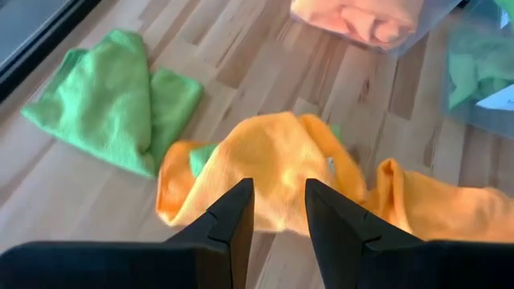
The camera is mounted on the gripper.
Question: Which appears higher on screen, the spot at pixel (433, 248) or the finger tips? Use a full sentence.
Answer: The finger tips are higher in the picture.

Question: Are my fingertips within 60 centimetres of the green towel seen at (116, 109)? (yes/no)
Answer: yes

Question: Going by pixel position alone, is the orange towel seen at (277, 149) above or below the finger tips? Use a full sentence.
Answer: In the photo, the orange towel seen at (277, 149) is above the finger tips.

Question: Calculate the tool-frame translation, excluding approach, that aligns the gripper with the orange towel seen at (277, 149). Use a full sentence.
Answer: The alignment correction needed for the orange towel seen at (277, 149) in the tool frame is 1.2 centimetres to the right and 5.5 centimetres down.

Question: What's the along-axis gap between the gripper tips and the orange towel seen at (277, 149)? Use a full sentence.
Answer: In the gripper's forward direction, the gap from the tips to the orange towel seen at (277, 149) measures 19.7 centimetres.

